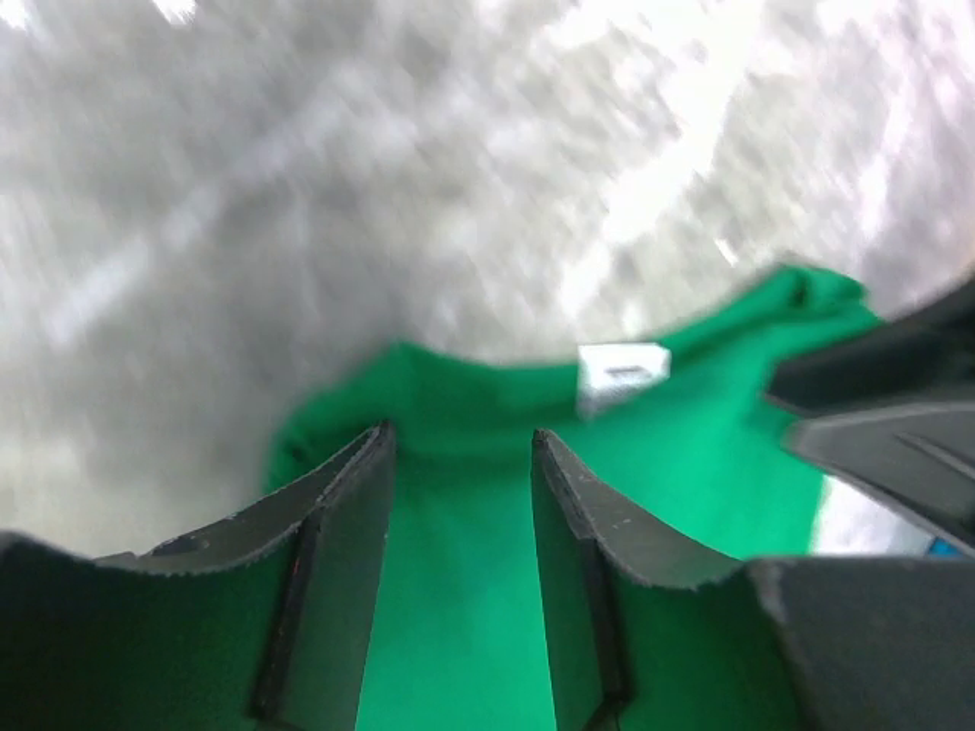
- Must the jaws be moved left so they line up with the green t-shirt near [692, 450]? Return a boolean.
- false
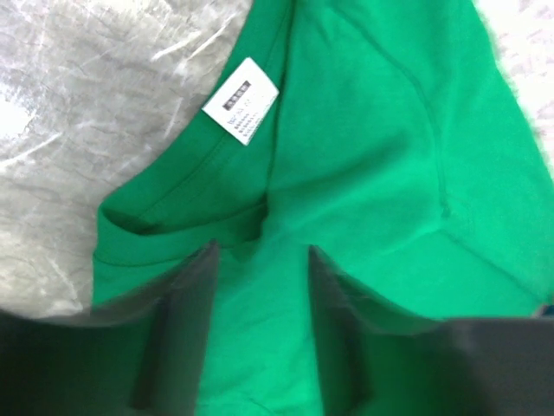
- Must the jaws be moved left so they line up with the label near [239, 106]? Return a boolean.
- true
